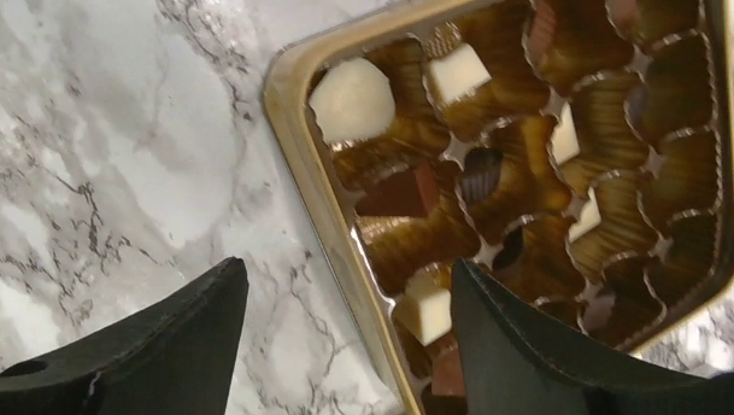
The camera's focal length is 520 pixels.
- the spot at (394, 275) depth estimate (centimeters): 20
- further back: the spot at (539, 74) or the spot at (360, 28): spot at (539, 74)
- the spot at (622, 77) z distance from camera (centimeters): 21
- larger camera distance the spot at (512, 335) or the spot at (94, 300): spot at (94, 300)
- sensor-to-spot at (93, 215) distance (centimeters): 20
- Euclidean the spot at (93, 215)–the spot at (512, 335) (centimeters): 17
